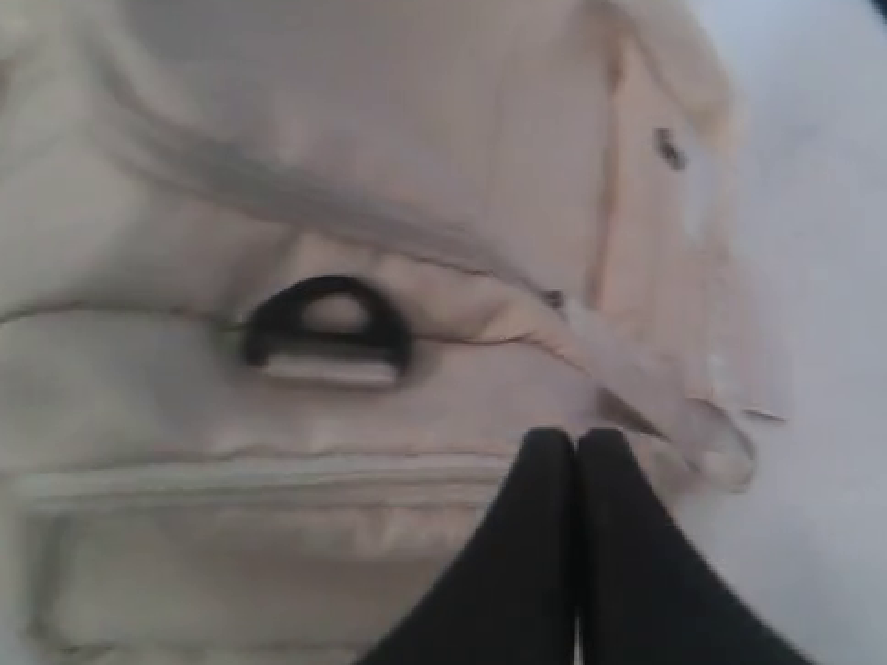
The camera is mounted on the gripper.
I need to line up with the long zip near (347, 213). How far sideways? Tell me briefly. From here, 6.8 cm left.
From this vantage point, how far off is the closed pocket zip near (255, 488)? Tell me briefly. The depth is 25.3 cm.
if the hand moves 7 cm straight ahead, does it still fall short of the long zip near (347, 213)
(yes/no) Yes
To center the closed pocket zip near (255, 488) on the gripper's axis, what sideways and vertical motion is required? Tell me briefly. Move the gripper 8.7 cm left and 7.8 cm down.
